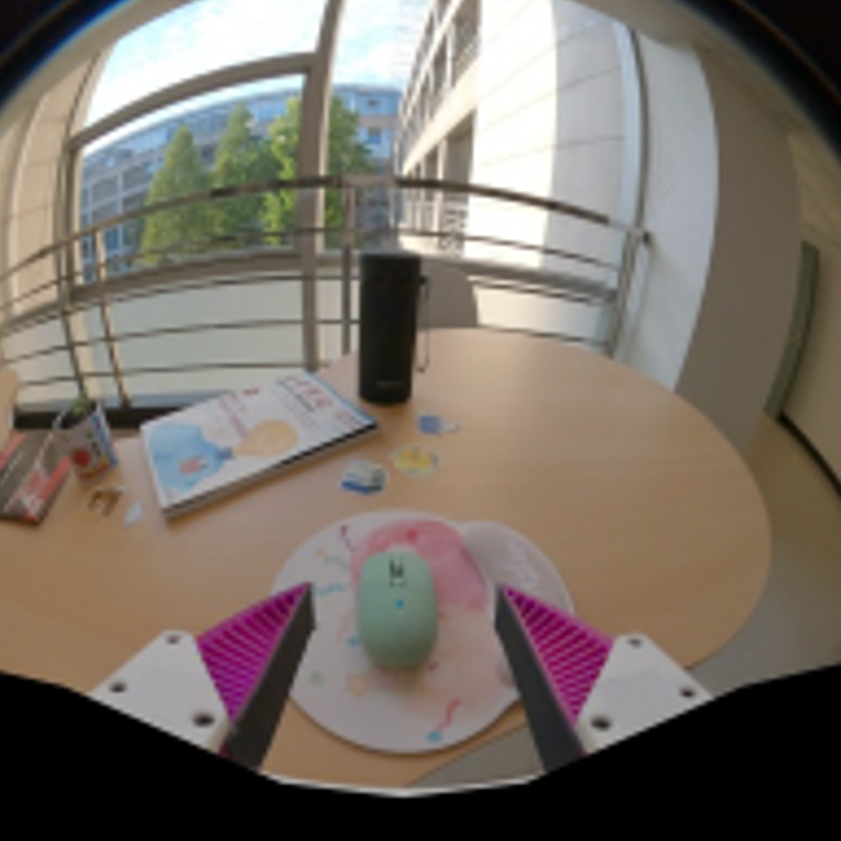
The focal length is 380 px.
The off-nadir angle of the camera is 58°.
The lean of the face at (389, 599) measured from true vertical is 77°.
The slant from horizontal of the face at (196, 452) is 1°.
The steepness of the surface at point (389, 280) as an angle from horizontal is 85°.
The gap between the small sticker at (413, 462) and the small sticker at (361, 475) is 2.2 cm.
